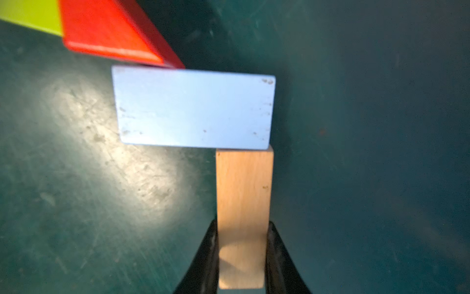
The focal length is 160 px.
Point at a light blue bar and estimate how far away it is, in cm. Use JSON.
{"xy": [195, 109], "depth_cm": 6.4}
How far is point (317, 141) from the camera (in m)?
0.087
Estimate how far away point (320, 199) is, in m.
0.096
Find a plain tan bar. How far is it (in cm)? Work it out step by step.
Position in the image: (244, 188)
Edges: (217, 218), (269, 217)
Size in pixels = sqrt((269 - 217)^2 + (218 - 217)^2) = 52 px
Real size: about 2.4 cm
Distance from the camera = focal length * real size / size in pixels = 160 * 2.4 / 52 = 7.4 cm
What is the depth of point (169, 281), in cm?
10.5
